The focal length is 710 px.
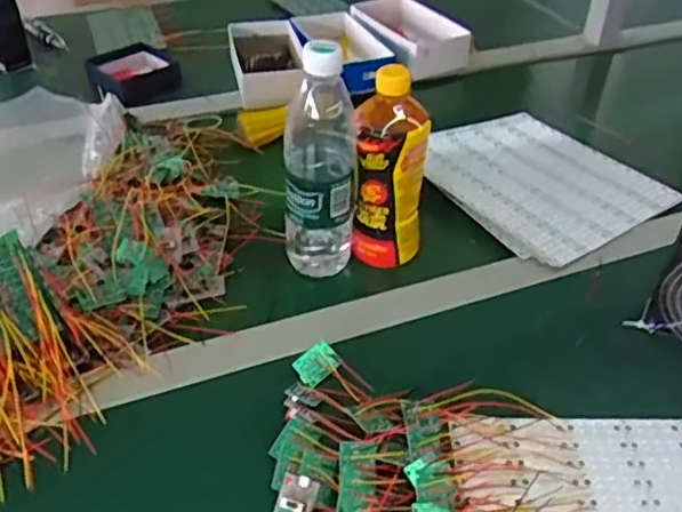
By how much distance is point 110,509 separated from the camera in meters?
0.487

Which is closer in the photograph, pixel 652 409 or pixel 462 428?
pixel 462 428

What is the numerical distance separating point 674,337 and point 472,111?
0.581m

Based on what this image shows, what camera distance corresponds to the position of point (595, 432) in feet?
1.815

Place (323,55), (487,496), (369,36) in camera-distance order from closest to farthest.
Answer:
(487,496) < (323,55) < (369,36)

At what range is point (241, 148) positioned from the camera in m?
0.868

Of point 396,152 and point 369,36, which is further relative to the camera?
point 369,36

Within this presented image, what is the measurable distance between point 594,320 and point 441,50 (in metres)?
0.530

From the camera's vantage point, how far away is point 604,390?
690 millimetres

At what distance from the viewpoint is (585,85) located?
1113 millimetres

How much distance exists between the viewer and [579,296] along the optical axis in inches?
26.32

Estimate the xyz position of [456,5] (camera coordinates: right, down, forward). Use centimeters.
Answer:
(20.7, -45.1, 127.8)

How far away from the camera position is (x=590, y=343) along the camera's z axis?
0.672 meters

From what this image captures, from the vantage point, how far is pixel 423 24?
1.075 m

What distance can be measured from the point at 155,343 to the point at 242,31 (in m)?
0.603

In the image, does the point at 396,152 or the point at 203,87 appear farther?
the point at 203,87

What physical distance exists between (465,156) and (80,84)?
1.917 feet

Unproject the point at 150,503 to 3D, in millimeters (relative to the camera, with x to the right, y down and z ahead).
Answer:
(-130, 169, 485)

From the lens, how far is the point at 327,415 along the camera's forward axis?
54.0 cm

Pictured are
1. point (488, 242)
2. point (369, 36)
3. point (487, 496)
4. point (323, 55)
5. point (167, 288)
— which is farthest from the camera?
point (369, 36)

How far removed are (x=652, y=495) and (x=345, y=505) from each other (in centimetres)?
22.6

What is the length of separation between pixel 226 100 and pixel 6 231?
0.400 m

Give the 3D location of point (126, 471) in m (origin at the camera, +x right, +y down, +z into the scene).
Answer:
(-0.150, 0.151, 0.498)
